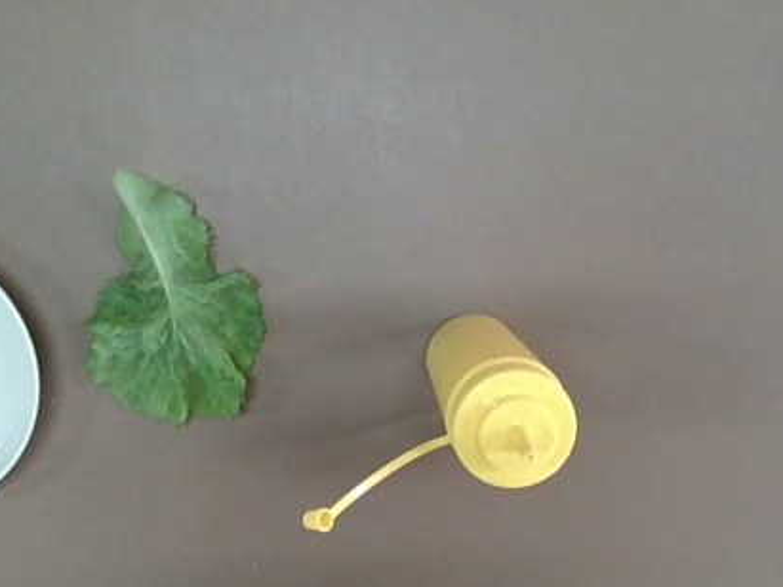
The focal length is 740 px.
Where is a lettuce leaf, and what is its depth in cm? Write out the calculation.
Position in the image: (172, 313)
Edge pixels: (161, 417), (196, 212)
Size in pixels = sqrt((196 - 161)^2 + (417 - 212)^2) = 208 px
Real size ≈ 14.2 cm
Distance from the camera = focal length * real size / size in pixels = 740 * 14.2 / 208 = 50.5 cm
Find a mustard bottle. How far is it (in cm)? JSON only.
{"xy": [503, 403], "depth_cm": 35.2}
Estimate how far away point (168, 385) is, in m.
0.505
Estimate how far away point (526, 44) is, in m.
0.475
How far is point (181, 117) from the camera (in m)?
0.480
